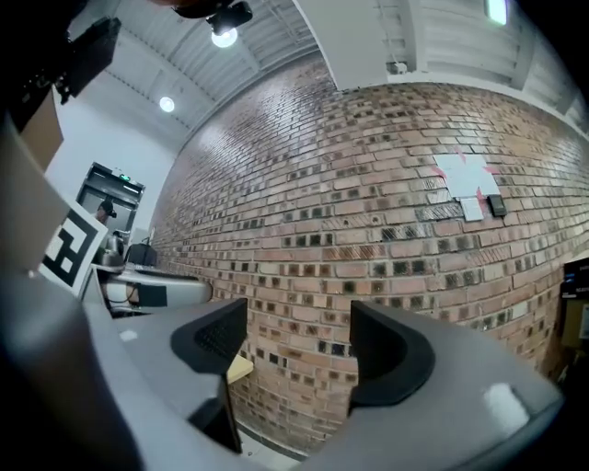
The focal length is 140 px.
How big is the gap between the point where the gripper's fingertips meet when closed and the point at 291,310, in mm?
505

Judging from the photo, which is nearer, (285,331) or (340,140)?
(285,331)

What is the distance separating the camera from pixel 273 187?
77.1 centimetres

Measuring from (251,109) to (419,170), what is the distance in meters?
2.07

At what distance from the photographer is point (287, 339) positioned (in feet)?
1.65

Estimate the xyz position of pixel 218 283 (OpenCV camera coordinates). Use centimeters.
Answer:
(-49.0, 31.8, 78.7)

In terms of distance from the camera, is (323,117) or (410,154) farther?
(323,117)

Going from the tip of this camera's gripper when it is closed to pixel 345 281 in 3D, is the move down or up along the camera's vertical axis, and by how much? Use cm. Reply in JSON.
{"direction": "down", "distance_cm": 11.9}

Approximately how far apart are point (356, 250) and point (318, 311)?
0.27 meters

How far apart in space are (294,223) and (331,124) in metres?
0.66

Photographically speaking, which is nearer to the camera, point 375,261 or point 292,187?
point 375,261

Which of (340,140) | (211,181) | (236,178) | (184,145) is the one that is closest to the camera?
(340,140)

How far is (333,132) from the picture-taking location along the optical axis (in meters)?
0.68

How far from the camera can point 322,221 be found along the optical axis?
0.58 metres

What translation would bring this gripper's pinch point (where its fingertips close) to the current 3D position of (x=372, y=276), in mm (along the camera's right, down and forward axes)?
(271, 96, 330)

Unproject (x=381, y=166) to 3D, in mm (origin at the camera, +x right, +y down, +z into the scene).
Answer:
(369, -288, 512)

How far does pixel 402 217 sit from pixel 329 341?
532mm

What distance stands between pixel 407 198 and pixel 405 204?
2.9cm

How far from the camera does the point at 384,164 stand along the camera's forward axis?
0.51 meters

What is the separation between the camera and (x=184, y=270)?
42.05 inches

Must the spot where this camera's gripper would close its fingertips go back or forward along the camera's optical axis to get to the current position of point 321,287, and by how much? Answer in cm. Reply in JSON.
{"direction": "forward", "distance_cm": 40.0}

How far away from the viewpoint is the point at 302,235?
605 millimetres

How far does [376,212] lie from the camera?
48.7 centimetres

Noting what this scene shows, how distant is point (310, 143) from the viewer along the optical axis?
28.97 inches

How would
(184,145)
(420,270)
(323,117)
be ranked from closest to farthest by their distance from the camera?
(420,270), (323,117), (184,145)

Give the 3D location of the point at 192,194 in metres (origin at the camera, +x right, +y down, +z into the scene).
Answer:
(-1.256, -0.476, 1.437)

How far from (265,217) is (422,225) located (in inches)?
27.80
